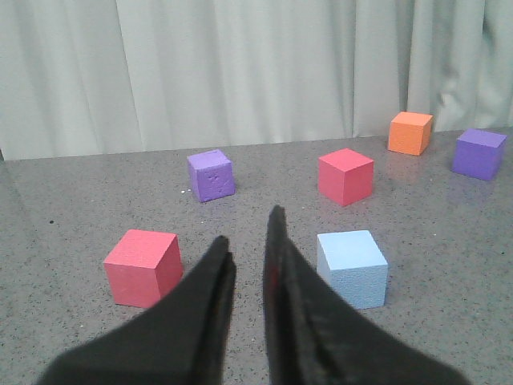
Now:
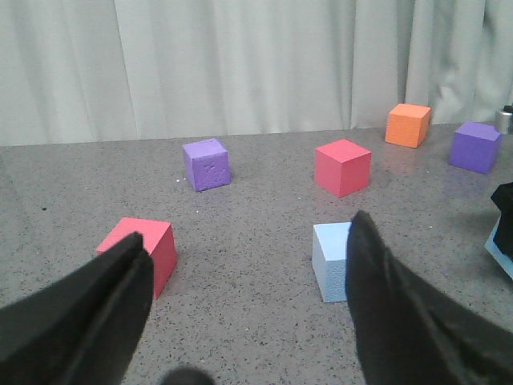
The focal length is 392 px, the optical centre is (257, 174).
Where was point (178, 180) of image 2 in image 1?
[183, 191]
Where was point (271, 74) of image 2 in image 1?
[273, 85]
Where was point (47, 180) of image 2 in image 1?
[54, 193]
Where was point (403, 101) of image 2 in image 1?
[405, 109]
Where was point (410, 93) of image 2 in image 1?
[412, 101]
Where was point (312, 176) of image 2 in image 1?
[315, 186]
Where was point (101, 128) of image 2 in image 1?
[106, 141]
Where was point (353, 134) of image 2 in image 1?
[355, 143]
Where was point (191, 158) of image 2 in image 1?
[195, 169]
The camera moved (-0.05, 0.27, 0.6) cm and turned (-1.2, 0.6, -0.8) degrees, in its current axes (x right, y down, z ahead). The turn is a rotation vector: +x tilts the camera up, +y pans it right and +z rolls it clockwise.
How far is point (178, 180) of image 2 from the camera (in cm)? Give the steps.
Match in image 1: (183, 191)
Lens distortion: small
Corrected for the turn = (183, 191) rotated by (1.2, -0.6, 0.8) degrees = (179, 182)
Parallax in y = 182 - 180 = 2 px, too small to triangulate
Depth ~ 66.7 cm
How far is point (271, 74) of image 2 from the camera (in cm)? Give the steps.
Match in image 1: (273, 85)
Lens distortion: small
Corrected for the turn = (273, 85) rotated by (1.2, -0.6, 0.8) degrees = (270, 77)
Parallax in y = 77 - 74 = 3 px, too small to triangulate
Depth ~ 77.0 cm
